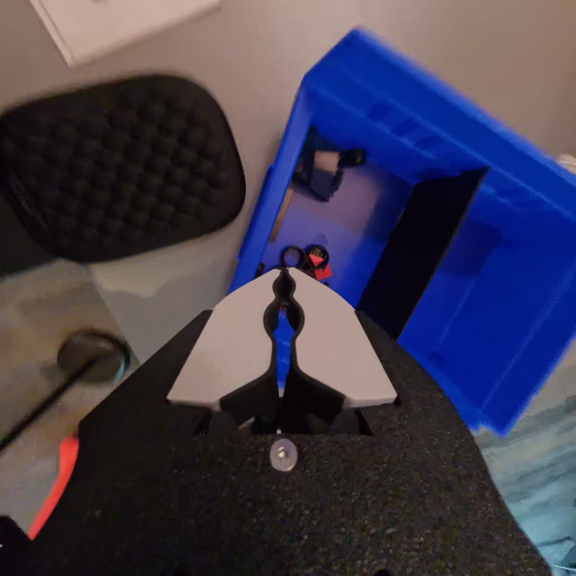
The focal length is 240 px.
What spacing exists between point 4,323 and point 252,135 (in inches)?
47.90

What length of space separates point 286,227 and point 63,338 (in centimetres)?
111.6

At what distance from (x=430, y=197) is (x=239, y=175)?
0.577ft

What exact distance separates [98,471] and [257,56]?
277 millimetres

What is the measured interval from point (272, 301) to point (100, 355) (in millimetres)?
1133

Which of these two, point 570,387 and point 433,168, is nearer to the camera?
point 433,168

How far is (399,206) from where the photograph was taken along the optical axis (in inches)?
10.09

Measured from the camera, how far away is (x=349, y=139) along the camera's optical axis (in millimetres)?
215

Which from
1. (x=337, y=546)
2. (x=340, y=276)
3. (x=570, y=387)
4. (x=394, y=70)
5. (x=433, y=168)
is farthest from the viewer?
(x=570, y=387)

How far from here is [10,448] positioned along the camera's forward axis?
102.1 centimetres

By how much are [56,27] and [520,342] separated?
1.556ft

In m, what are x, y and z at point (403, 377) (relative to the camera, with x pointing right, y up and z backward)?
(0.034, -0.026, -0.071)

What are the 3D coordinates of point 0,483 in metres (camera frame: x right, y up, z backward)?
(-1.264, -0.857, -1.061)

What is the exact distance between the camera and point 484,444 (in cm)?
152.7

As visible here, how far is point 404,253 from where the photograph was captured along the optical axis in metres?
0.235

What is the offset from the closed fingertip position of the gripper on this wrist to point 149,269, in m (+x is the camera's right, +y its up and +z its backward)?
(-0.133, 0.009, -0.091)

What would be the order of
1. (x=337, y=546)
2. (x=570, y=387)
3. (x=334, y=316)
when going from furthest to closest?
(x=570, y=387) → (x=334, y=316) → (x=337, y=546)

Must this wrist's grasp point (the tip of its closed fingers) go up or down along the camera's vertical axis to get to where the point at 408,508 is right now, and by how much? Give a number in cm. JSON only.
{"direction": "down", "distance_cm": 4.8}

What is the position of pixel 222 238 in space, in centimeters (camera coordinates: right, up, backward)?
(-6.5, 4.9, -23.9)

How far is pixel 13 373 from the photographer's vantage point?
0.920 metres

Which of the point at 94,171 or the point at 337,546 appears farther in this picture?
the point at 94,171

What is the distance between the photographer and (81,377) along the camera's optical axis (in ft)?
3.119

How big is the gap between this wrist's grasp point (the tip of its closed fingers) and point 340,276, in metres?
0.138

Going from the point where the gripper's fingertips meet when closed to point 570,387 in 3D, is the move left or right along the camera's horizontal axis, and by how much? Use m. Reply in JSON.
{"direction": "right", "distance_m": 1.761}

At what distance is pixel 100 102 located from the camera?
178mm

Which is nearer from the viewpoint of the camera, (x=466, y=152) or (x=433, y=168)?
(x=466, y=152)

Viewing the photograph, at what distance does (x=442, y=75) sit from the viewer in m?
0.229
